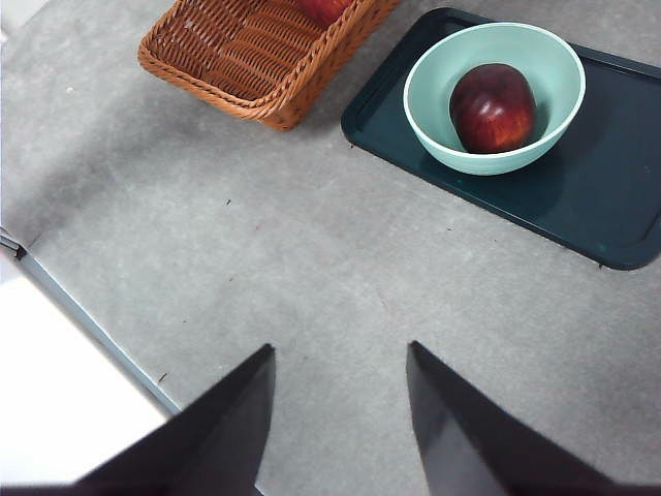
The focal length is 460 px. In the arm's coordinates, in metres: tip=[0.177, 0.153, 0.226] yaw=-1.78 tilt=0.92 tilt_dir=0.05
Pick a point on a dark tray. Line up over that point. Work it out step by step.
Dark tray: pixel (604, 222)
Where the gripper would land: (438, 446)
Gap right in the picture: about 0.126 m
Gap up in the picture: about 0.138 m
Picture right, in the arm's axes = (cos(yaw), sin(yaw)) = (cos(-1.78), sin(-1.78)) = (-0.208, -0.978)
Picture up, in the arm's axes = (-sin(yaw), cos(yaw)) = (0.978, -0.208)
Move = gap right * picture right + gap up * picture up = 0.126 * (-0.208, -0.978) + 0.138 * (0.978, -0.208) = (0.109, -0.152) m
Target = tip + move = (0.177, 0.153) + (0.109, -0.152) = (0.286, 0.001) m
Length of the move = sqrt(0.109^2 + (-0.152)^2) = 0.187 m
Lined up to begin with (within 0.02 m)? 0.187 >= 0.02, so no
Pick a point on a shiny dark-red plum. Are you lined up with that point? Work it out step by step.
Shiny dark-red plum: pixel (493, 106)
Where the gripper would land: (438, 446)
Gap right in the picture: about 0.064 m
Gap up in the picture: about 0.205 m
Picture right, in the arm's axes = (cos(yaw), sin(yaw)) = (cos(-1.78), sin(-1.78)) = (-0.208, -0.978)
Picture up, in the arm's axes = (-sin(yaw), cos(yaw)) = (0.978, -0.208)
Move = gap right * picture right + gap up * picture up = 0.064 * (-0.208, -0.978) + 0.205 * (0.978, -0.208) = (0.187, -0.105) m
Target = tip + move = (0.177, 0.153) + (0.187, -0.105) = (0.364, 0.048) m
Length of the move = sqrt(0.187^2 + (-0.105)^2) = 0.214 m
Lined up (within 0.02 m)? 0.214 >= 0.02, so no
